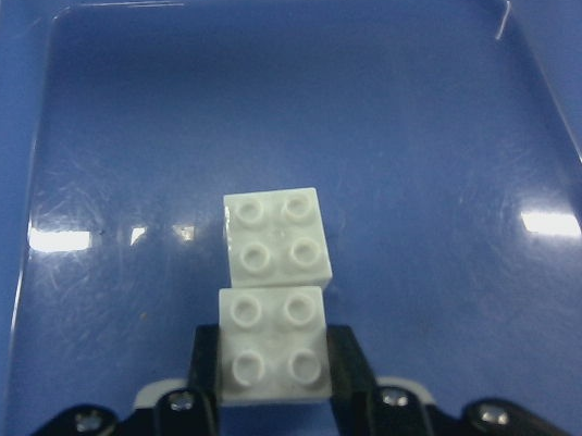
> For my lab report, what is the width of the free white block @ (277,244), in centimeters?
3.2 cm
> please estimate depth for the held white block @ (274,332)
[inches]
5.8 in
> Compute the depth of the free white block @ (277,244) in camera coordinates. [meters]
0.161 m
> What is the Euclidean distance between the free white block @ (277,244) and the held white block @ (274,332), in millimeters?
28 mm
